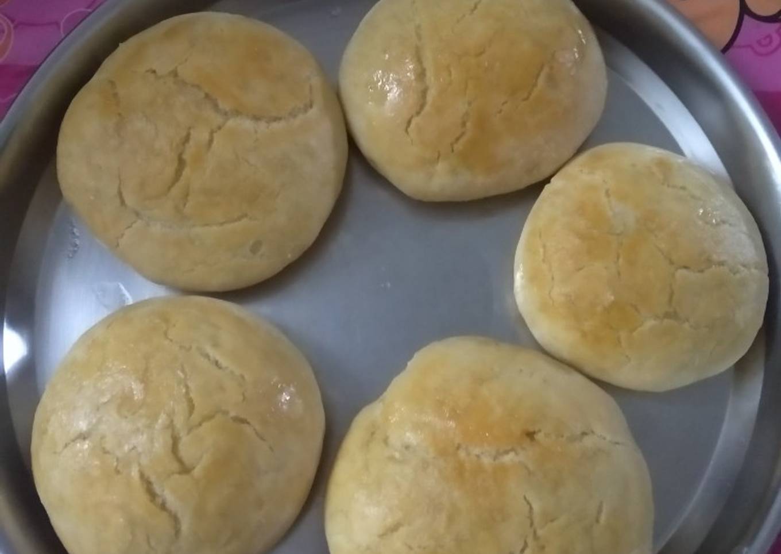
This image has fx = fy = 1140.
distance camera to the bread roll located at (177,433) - 34 centimeters
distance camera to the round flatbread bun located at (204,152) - 36 centimeters
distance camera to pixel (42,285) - 40 centimeters
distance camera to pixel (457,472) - 34 centimeters
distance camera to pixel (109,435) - 34 centimeters
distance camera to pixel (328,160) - 38 centimeters
